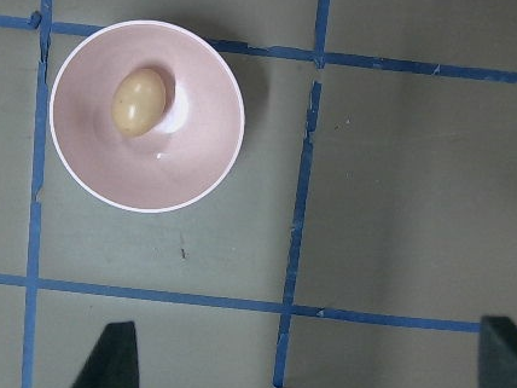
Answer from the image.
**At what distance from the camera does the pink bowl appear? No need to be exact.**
49 cm

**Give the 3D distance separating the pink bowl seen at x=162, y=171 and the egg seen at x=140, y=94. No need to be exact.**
7 cm

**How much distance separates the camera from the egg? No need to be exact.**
47 cm

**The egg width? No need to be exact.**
5 cm

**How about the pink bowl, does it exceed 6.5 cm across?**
yep

